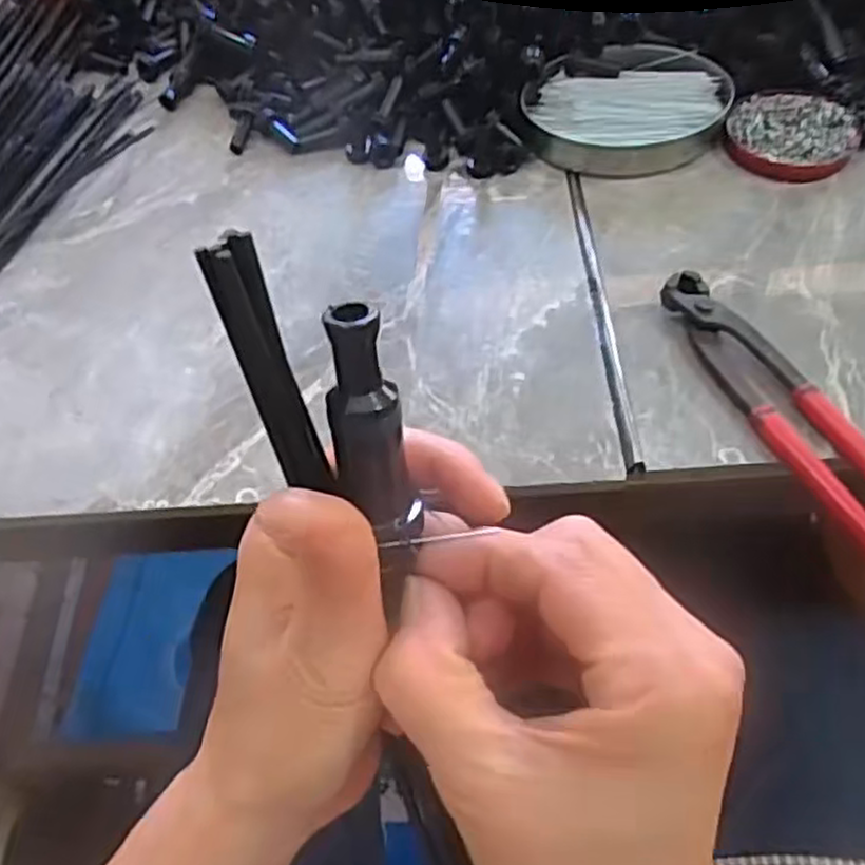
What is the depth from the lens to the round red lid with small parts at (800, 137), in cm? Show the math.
Edges: (723, 130), (859, 145)
Physical size parallel to the image plane ≈ 8.8 cm
Size in pixels = √((859 − 723)² + (145 − 130)²) = 137 px
Focal length ≈ 800 px
Distance from the camera = focal length × physical size / size in pixels = 800 × 8.8 / 137 = 51.4 cm
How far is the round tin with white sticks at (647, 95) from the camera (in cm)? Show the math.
Edges: (518, 105), (732, 105)
Physical size parallel to the image plane ≈ 14.4 cm
Size in pixels = 732 − 518 = 214 px
Distance from the camera = focal length × physical size / size in pixels = 800 × 14.4 / 214 = 53.8 cm
